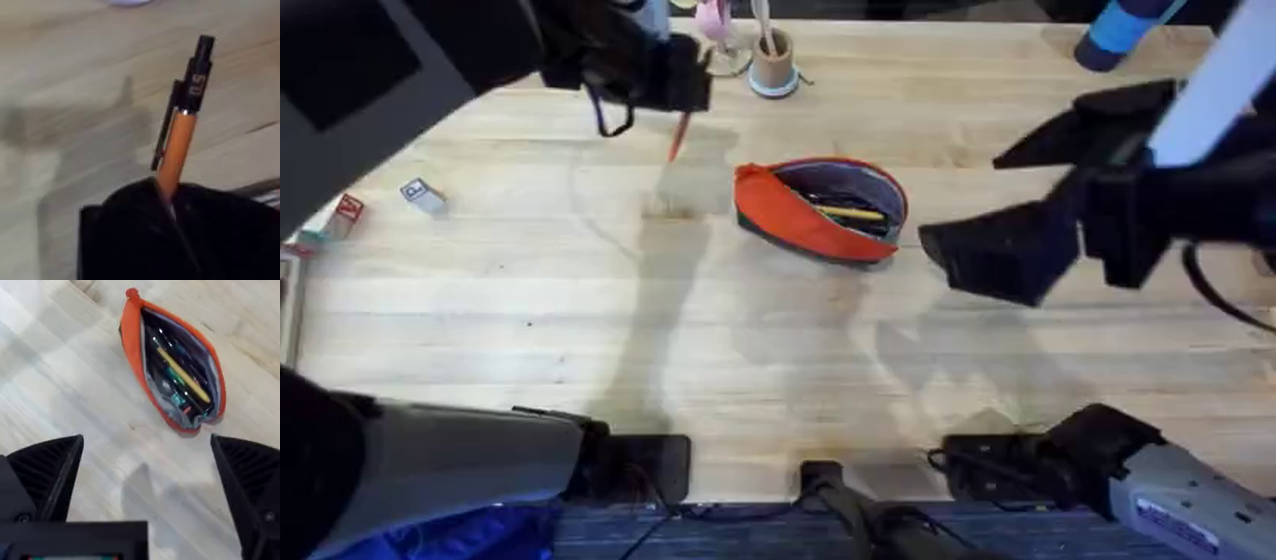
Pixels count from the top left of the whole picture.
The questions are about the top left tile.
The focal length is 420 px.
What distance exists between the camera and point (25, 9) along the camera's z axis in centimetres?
33.1

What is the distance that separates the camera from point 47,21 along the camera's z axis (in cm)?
33.5

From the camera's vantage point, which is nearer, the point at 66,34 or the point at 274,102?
the point at 66,34

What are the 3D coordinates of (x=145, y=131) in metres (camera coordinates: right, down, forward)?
(0.004, -0.007, 0.349)

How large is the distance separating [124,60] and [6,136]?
114mm

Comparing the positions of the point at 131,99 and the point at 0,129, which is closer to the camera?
the point at 0,129

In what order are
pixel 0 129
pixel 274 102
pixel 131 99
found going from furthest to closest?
pixel 274 102
pixel 131 99
pixel 0 129

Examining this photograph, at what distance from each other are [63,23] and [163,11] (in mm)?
84

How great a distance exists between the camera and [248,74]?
374 mm

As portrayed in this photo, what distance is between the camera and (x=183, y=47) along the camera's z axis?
362 millimetres

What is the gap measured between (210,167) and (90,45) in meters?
0.139

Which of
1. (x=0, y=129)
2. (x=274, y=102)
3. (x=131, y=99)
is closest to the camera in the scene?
(x=0, y=129)

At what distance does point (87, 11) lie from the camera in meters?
0.344

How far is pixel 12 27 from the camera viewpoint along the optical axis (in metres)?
0.328

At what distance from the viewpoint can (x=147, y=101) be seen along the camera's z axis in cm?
35.1

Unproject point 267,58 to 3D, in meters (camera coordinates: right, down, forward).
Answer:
(0.105, -0.068, 0.379)

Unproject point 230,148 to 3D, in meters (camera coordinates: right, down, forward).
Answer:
(0.073, 0.008, 0.365)

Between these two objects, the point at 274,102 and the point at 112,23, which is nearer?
the point at 112,23

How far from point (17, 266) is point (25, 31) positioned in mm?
186

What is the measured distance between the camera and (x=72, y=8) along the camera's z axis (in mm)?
341

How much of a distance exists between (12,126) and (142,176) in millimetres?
112

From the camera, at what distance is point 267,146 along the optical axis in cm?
37.3

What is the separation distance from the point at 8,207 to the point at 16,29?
0.142 metres
